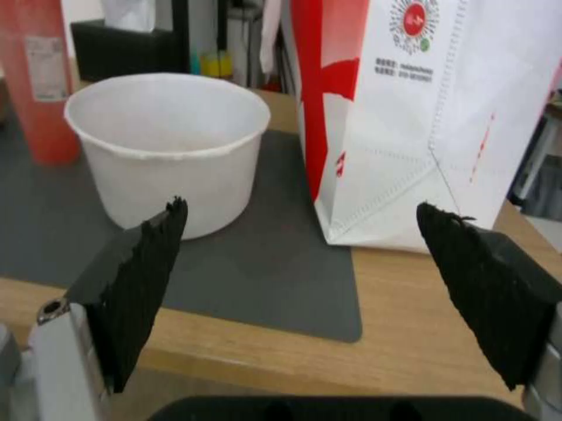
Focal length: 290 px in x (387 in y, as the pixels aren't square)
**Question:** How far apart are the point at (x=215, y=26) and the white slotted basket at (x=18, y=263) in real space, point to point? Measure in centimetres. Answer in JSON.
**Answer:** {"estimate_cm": null}

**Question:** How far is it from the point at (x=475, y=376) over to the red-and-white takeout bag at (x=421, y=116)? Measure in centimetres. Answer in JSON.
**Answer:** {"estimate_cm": 18.6}

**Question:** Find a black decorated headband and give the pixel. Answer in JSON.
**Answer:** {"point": null}

